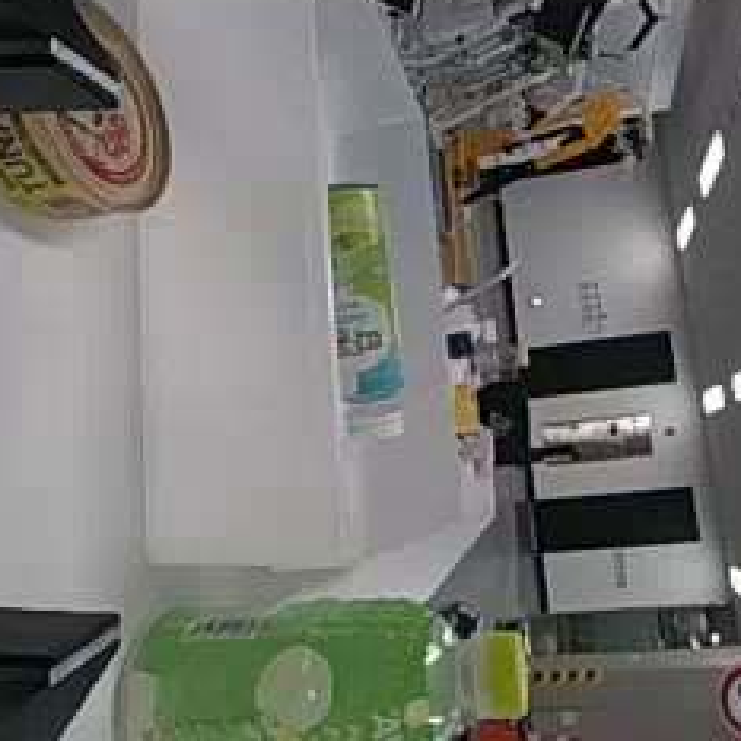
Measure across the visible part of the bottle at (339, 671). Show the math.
Real size ≈ 15.6 cm
Edges: (122, 671), (526, 671)
Size in the image = 526 − 122 = 404 px
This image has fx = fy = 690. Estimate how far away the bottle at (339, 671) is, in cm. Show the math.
Distance from the camera = focal length × real size ÷ size in the image = 690 × 15.6 ÷ 404 = 26.6 cm
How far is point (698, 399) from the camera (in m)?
9.138
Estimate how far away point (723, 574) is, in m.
8.905
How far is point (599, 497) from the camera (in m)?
9.399
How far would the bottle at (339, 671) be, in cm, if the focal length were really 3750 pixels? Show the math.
Distance from the camera = focal length × real size ÷ size in the image = 3750 × 15.6 ÷ 404 = 144.8 cm
